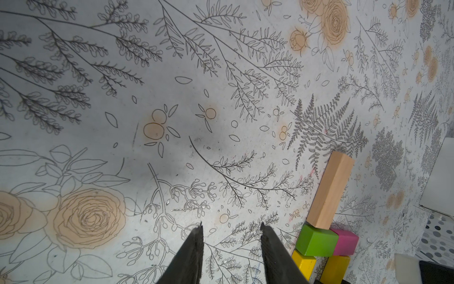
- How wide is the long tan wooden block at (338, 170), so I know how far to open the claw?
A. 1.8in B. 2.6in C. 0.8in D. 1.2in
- D. 1.2in
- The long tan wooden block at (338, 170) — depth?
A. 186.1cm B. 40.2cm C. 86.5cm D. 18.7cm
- D. 18.7cm
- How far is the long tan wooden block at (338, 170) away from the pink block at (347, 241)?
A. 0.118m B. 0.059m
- A. 0.118m
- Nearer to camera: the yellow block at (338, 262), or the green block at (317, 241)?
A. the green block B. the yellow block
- A. the green block
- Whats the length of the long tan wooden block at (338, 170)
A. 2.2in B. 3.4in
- B. 3.4in
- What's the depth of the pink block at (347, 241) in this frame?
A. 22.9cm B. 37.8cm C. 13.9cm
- A. 22.9cm
